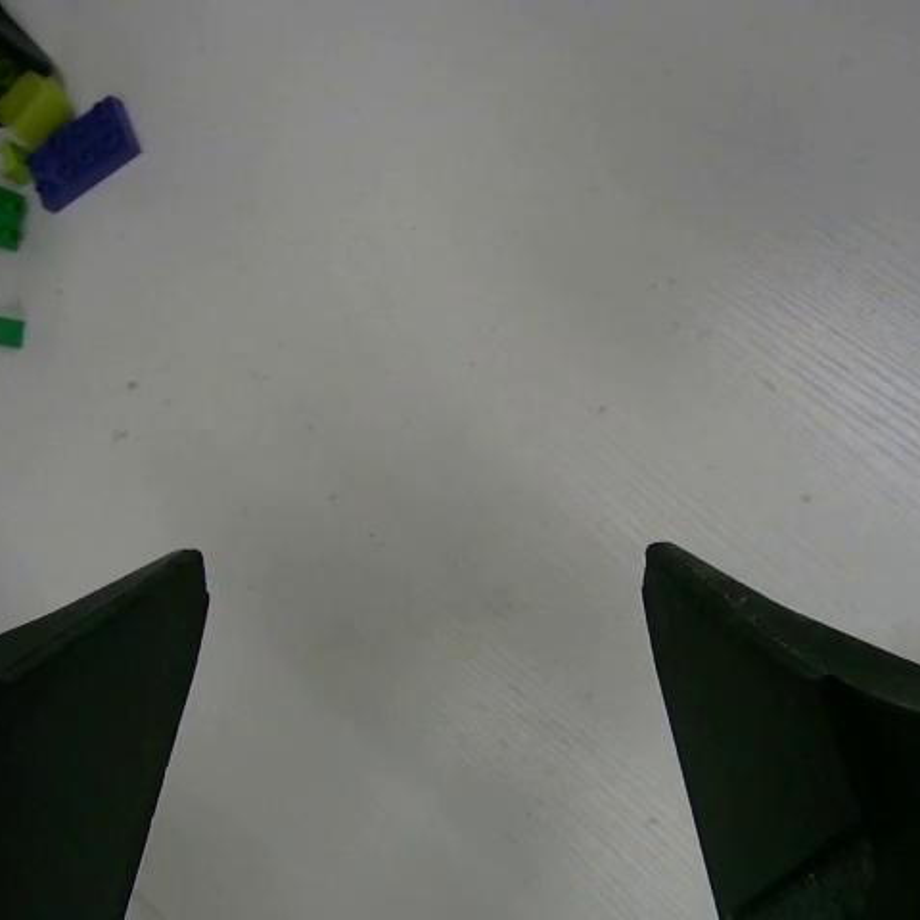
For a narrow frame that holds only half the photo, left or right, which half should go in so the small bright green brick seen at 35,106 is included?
left

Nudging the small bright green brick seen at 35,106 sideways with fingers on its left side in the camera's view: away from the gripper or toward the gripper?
toward the gripper

